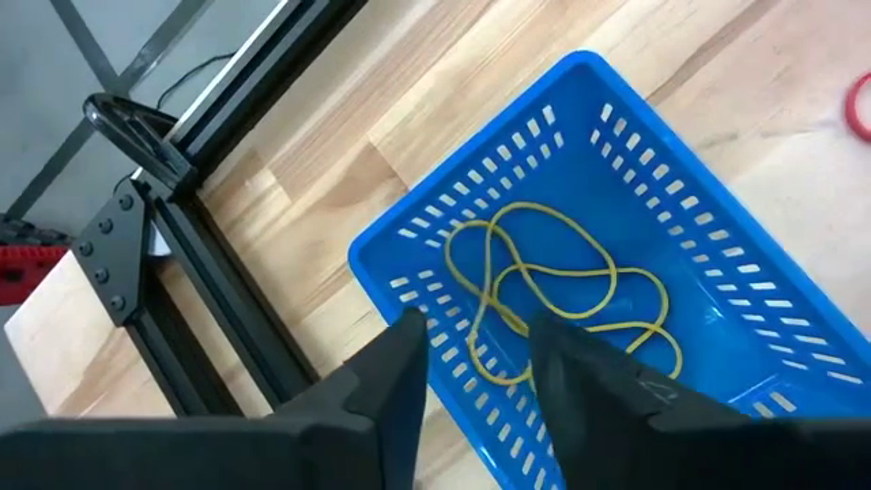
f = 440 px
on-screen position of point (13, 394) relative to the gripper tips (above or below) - Below.
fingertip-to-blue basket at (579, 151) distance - 11.4 cm.
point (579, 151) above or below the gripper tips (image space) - Above.
